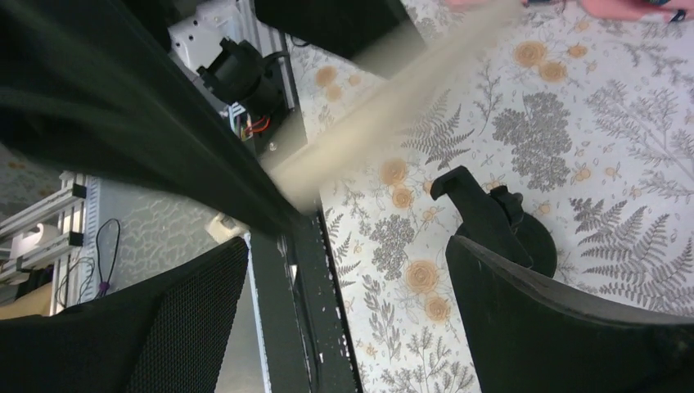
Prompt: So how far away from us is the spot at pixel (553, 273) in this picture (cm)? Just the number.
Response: 37.9

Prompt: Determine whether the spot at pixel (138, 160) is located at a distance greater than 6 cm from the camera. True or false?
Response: True.

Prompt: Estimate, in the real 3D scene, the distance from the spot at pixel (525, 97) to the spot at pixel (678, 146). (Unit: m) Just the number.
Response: 0.165

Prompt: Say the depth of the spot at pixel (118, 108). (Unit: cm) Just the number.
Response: 7.1

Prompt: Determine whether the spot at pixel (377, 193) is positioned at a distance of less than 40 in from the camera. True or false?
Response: True.

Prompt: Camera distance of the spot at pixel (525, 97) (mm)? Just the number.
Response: 451

